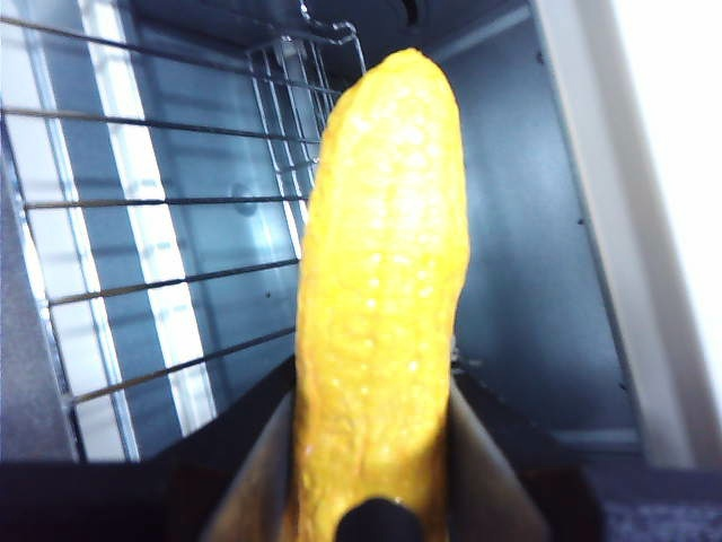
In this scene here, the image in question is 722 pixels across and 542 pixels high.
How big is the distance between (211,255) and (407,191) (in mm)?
170

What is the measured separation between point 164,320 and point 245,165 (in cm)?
9.5

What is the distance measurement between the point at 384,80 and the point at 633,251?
62mm

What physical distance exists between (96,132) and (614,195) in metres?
0.199

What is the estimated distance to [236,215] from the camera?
262 millimetres

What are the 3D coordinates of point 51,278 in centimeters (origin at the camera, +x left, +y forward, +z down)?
(11.7, 18.7, 0.3)

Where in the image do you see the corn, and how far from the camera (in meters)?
(384, 283), 0.096 meters

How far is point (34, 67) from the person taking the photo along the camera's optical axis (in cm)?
19.5

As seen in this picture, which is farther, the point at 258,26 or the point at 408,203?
the point at 258,26

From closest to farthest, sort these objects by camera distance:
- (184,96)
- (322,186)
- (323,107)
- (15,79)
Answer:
(322,186) → (15,79) → (184,96) → (323,107)

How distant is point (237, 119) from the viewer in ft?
0.888

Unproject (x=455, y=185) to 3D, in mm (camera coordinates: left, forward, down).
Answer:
(-17, 103, -17)

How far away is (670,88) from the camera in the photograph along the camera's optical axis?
0.096m

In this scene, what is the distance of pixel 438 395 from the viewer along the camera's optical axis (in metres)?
0.101

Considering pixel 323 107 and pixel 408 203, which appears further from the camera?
pixel 323 107

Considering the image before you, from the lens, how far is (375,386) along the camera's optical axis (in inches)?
3.75

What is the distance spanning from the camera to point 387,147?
9.8cm

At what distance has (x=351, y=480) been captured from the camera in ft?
0.310
